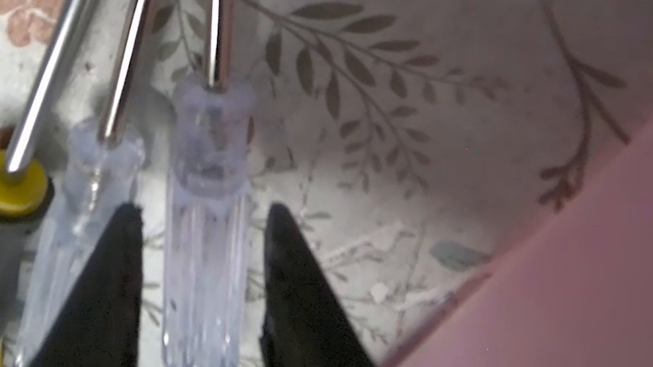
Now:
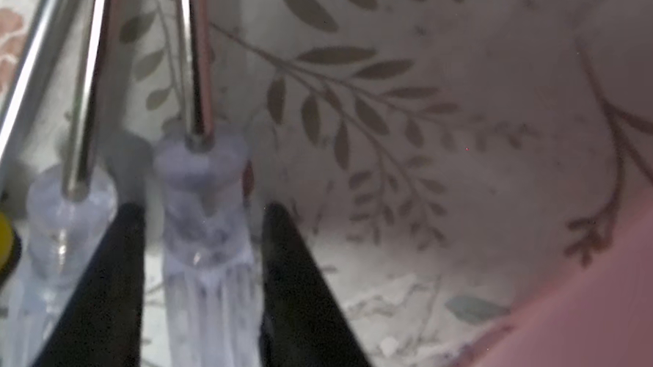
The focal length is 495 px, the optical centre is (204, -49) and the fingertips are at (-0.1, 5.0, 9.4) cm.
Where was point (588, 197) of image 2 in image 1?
[558, 146]
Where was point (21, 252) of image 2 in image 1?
[55, 193]
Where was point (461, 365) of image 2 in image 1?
[445, 310]
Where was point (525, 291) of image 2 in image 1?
[503, 238]
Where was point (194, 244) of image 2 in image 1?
[204, 177]
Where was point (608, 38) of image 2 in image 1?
out of view
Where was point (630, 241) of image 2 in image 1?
[597, 188]
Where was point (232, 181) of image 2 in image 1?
[240, 121]
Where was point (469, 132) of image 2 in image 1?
[448, 84]
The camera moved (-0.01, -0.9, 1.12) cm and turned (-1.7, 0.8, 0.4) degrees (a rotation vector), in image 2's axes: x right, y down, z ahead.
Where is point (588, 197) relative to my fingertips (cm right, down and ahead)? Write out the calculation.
In image 1: (558, 146)
Lens distortion: small
With the camera's turn undone = (558, 146) rotated by (1.7, -0.8, -0.4) degrees = (545, 125)
Disparity in y = 125 - 197 = -72 px
Pixels from centre = 125 - (-49) = 174 px
Depth = (focal length * move down - pixels from centre * move ahead) / disparity = (495 * (-0.9) - 174 * 1.12) / (-72) = (-445.5 - 194.88) / (-72) = -640.38 / (-72) = 8.9 cm
Right of the camera ~ 7.0 cm
Down from the camera ~ 4.2 cm
From the fingertips = (right, down, depth) - fingertips = (7.0, 4.2, 8.9) - (-0.1, 5.0, 9.4) = (7.1, -0.8, -0.5) cm
Between the fingers? no
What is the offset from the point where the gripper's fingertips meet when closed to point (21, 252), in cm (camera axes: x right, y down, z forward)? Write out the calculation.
In image 1: (55, 193)
Lens distortion: small
With the camera's turn undone = (55, 193) rotated by (1.7, -0.8, -0.4) degrees = (51, 177)
Disparity in y = 177 - 252 = -75 px
Pixels from centre = 177 - (-49) = 226 px
Depth = (focal length * move down - pixels from centre * move ahead) / disparity = (495 * (-0.9) - 226 * 1.12) / (-75) = (-445.5 - 253.12) / (-75) = -698.62 / (-75) = 9.3 cm
Right of the camera ~ -3.4 cm
Down from the camera ~ 5.3 cm
From the fingertips = (right, down, depth) - fingertips = (-3.4, 5.3, 9.3) - (-0.1, 5.0, 9.4) = (-3.3, 0.3, -0.1) cm
Between the fingers? maybe
